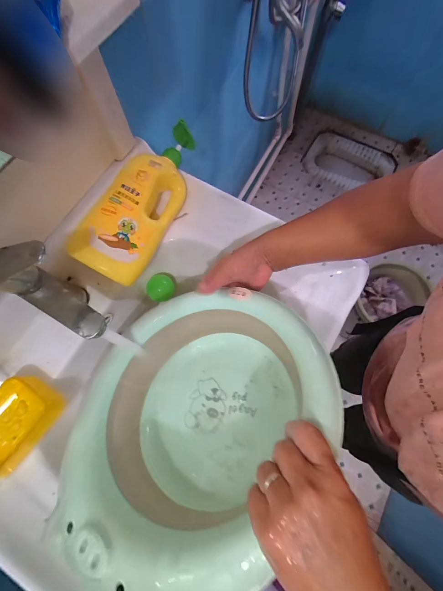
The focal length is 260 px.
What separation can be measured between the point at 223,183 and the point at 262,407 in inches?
45.54

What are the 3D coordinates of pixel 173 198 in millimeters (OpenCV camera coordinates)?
(-80, -162, 439)

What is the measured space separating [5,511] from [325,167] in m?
1.83

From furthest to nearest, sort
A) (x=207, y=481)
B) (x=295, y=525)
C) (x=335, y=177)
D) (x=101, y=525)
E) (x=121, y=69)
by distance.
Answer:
(x=335, y=177) → (x=121, y=69) → (x=207, y=481) → (x=101, y=525) → (x=295, y=525)

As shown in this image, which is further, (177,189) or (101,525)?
(177,189)

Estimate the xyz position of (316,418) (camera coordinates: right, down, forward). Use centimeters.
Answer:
(8.8, 11.4, 24.3)

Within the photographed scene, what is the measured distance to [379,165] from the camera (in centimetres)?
155.5

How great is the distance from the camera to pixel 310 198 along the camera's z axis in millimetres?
1451

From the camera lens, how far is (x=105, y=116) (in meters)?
0.39

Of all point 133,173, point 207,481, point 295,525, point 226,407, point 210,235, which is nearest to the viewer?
point 295,525

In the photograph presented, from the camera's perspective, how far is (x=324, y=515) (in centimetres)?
18.2

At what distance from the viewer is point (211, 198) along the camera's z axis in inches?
18.53

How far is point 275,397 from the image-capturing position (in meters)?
0.36

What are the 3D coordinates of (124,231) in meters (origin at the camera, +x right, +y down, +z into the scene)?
(-0.152, -0.101, 0.412)

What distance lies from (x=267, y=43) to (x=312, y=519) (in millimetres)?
1109

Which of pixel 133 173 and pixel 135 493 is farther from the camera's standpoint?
pixel 133 173

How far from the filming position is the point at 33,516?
0.35 m

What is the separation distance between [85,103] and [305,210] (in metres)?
1.26

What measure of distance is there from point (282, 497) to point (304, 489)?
0.058 ft

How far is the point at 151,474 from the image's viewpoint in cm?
33.9

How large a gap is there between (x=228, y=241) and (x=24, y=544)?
52.0cm

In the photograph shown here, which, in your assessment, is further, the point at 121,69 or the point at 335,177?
the point at 335,177

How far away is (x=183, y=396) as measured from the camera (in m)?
0.40
